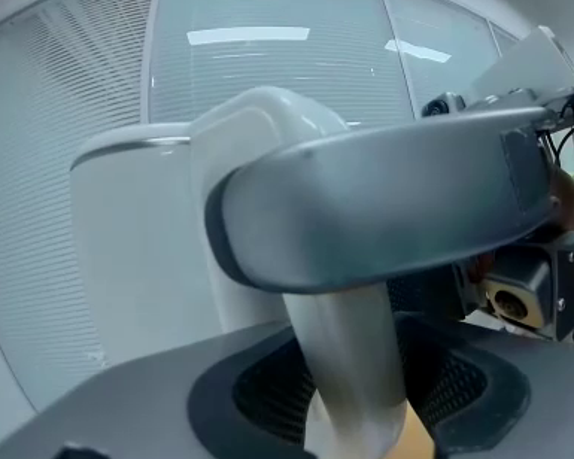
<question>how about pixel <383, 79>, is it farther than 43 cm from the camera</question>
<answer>yes</answer>
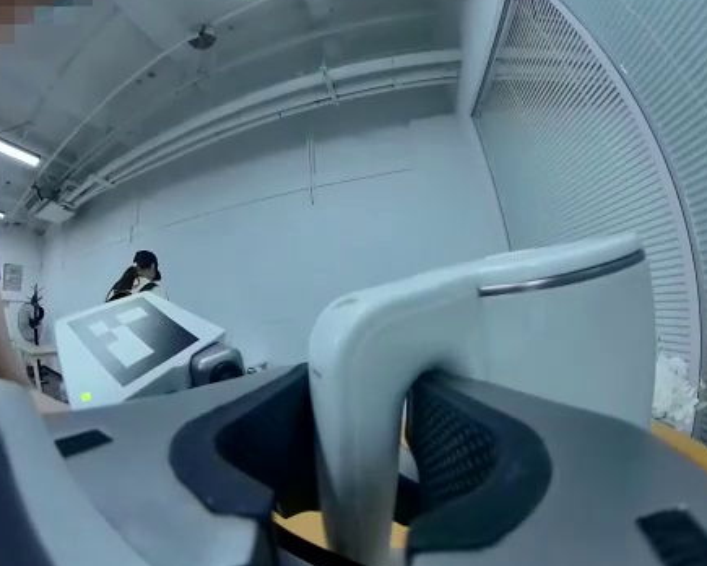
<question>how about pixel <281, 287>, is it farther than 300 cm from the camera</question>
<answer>no</answer>
